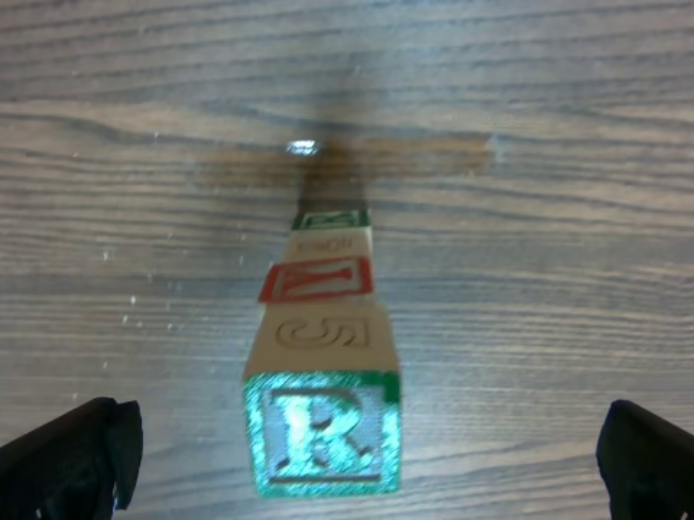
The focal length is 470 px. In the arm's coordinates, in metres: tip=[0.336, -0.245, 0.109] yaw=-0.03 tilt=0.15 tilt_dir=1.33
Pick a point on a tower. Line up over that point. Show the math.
Tower: pixel (320, 347)
Going straight down, the gripper lands at: (347, 427)
Gap right in the image ≈ -0.005 m
Gap up in the image ≈ 0.016 m
Image right, in the arm's axes = (cos(yaw), sin(yaw)) = (cos(-0.03), sin(-0.03)) = (1.000, -0.030)
Image up, in the arm's axes = (-sin(yaw), cos(yaw)) = (0.030, 1.000)
Move = gap right * image right + gap up * image up = -0.005 * (1.000, -0.030) + 0.016 * (0.030, 1.000) = (-0.005, 0.016) m
New position = tip + move = (0.336, -0.245) + (-0.005, 0.016) = (0.331, -0.229) m
Distance to move = sqrt((-0.005)^2 + 0.016^2) = 0.017 m
Lined up before the move (within 0.02 m)? 0.017 < 0.02, so yes
